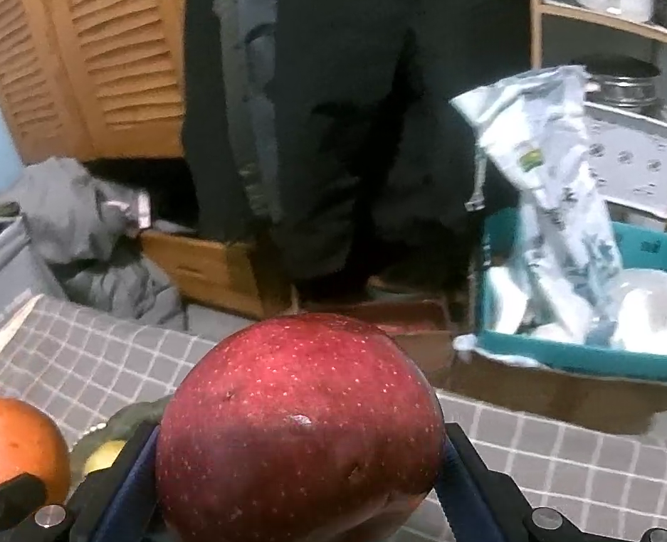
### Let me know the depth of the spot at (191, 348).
47.5 cm

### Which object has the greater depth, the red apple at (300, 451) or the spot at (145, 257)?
the spot at (145, 257)

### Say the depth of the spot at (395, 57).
49.6 cm

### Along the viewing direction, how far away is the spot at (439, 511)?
31.5 cm

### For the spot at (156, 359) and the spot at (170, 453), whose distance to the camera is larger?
the spot at (156, 359)

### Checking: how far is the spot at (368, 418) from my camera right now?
8.4 cm

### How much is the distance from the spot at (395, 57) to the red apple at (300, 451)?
52.1 cm

